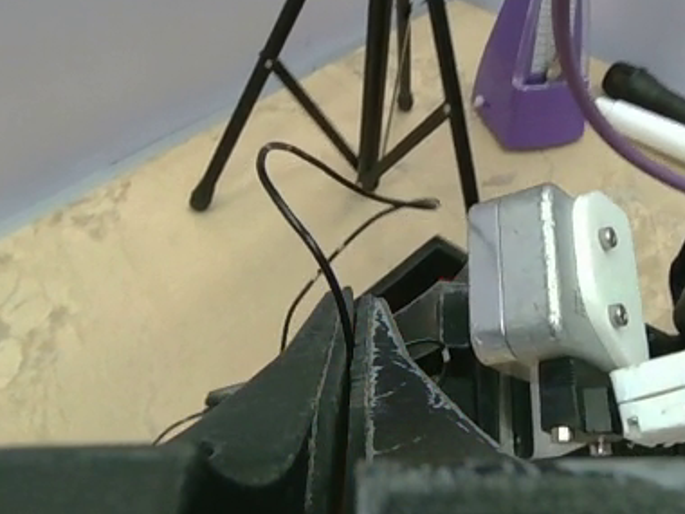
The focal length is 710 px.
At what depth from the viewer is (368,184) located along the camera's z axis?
632 mm

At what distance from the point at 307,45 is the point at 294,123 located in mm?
131

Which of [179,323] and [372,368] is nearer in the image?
[372,368]

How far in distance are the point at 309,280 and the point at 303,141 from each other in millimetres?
186

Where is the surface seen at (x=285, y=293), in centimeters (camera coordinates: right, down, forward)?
(-4.4, 2.8, 56.6)

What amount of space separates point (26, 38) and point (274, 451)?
580 millimetres

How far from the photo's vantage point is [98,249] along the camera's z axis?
1.946 feet

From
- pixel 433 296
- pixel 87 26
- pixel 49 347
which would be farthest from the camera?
pixel 87 26

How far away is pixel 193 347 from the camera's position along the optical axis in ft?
1.73

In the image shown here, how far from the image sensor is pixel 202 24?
680mm

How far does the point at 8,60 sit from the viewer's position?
56.1 centimetres

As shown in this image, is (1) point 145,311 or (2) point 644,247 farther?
(2) point 644,247

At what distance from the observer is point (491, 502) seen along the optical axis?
3.3 cm

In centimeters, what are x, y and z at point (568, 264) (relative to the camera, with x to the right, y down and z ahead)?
(5.1, 0.2, 15.6)

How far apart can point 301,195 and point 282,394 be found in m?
0.56

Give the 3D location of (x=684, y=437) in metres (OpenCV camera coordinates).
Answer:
(0.070, 0.037, 0.143)

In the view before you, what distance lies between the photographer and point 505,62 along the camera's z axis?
2.222 ft

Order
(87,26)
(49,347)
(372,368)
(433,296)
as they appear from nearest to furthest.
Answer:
1. (372,368)
2. (433,296)
3. (49,347)
4. (87,26)

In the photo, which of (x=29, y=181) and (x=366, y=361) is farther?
(x=29, y=181)

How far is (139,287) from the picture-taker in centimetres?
56.6

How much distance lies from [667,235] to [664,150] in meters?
0.12

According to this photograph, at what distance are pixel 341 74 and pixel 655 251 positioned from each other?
392 mm

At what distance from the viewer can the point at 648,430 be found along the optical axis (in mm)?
141
